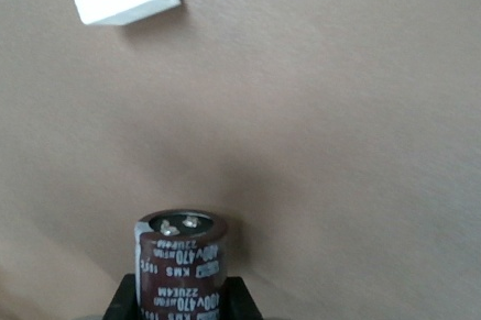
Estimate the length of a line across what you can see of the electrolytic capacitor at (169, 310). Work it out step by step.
Physical span ~ 2.5 cm
Edge pixels: (140, 310), (220, 310)
Apparent span = 220 - 140 = 80 px
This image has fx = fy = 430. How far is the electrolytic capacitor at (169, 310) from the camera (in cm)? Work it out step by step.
Depth = focal length * physical span / apparent span = 430 * 2.5 / 80 = 13.4 cm
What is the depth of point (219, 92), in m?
0.15
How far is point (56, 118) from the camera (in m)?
0.17
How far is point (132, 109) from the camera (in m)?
0.16
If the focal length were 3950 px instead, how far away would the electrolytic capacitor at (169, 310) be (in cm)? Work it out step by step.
Depth = focal length * physical span / apparent span = 3950 * 2.5 / 80 = 123.4 cm
